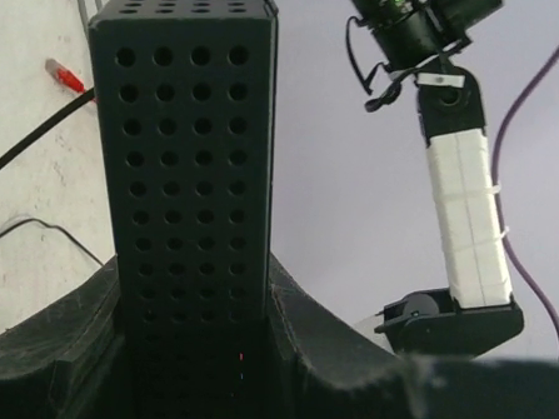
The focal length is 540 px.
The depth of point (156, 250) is 0.088 meters.
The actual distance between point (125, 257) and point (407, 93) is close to 0.816 meters.
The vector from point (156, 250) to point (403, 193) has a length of 0.823 meters.
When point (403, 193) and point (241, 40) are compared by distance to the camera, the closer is point (241, 40).
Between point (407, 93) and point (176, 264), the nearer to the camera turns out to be point (176, 264).
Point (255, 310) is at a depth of 0.096 meters.
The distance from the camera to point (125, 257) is 0.088 meters.
